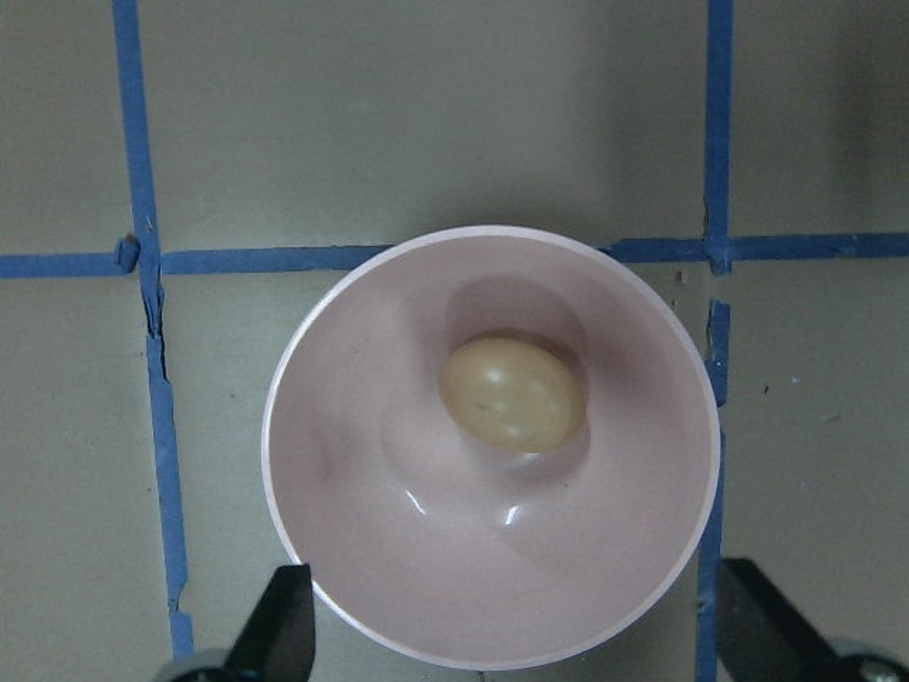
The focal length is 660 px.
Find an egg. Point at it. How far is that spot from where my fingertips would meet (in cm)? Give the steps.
Where the fingertips would meet: pixel (509, 579), depth: about 16.0 cm
Egg: pixel (512, 392), depth: about 23.8 cm
Forward = object depth - fingertip depth = 23.8 - 16.0 = 7.8 cm
Right of the fingertips: about 0.7 cm
Down from the fingertips: about -3.9 cm
Total distance = sqrt(forward^2 + right^2 + down^2) = sqrt(7.8^2 + 0.7^2 + (-3.9)^2) = 8.7 cm
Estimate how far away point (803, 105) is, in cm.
24.4
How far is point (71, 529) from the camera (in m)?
0.275
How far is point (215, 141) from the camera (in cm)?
25.1
